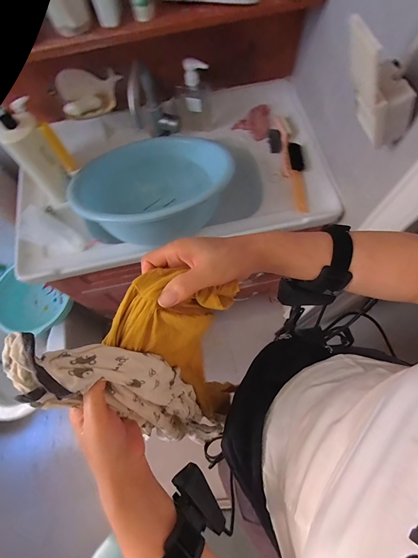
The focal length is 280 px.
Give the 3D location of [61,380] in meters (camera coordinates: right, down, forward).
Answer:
(-0.137, 0.095, 0.259)

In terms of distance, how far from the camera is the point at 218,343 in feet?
4.545

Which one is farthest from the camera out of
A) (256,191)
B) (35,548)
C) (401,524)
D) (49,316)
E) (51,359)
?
(35,548)

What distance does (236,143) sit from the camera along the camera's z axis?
82.5 cm

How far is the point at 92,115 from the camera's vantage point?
0.720 meters

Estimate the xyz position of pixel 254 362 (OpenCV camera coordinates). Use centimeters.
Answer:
(7.3, 13.4, 44.3)

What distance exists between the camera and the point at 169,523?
0.899ft

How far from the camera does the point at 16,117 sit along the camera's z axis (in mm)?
597

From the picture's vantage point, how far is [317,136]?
2.446ft

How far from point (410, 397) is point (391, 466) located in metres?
0.055

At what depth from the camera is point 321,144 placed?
0.733 m

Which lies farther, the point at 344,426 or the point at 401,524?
the point at 344,426

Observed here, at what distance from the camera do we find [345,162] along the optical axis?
66.2cm

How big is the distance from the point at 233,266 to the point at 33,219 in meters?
0.640

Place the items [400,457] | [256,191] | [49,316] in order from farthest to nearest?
[49,316] > [256,191] > [400,457]

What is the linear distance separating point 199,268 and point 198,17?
59.7 centimetres

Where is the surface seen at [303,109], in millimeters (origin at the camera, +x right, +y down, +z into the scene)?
(266, -479, 784)

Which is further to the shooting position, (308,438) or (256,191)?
(256,191)

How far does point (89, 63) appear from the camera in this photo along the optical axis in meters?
0.702

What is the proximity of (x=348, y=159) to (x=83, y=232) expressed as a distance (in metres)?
0.689

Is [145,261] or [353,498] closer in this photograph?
[353,498]

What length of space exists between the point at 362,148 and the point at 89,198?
0.657 metres
